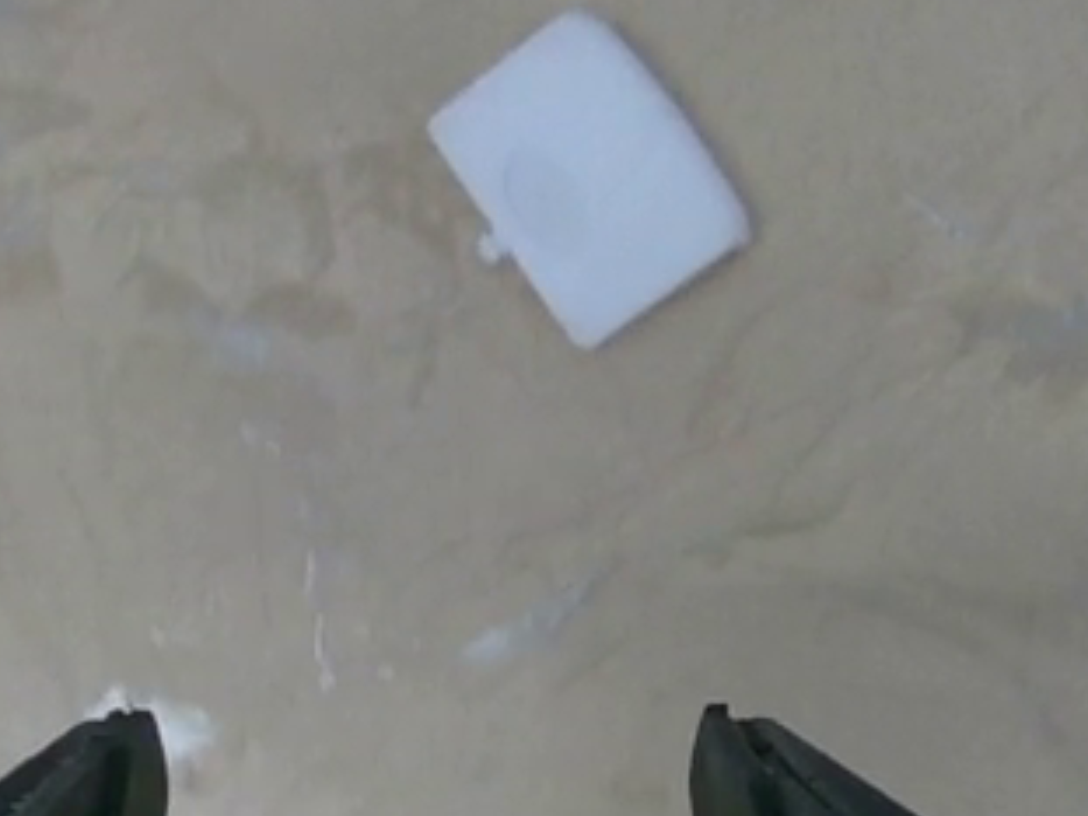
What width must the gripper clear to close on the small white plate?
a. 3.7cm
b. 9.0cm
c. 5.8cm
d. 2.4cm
a
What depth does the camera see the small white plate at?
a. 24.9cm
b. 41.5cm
a
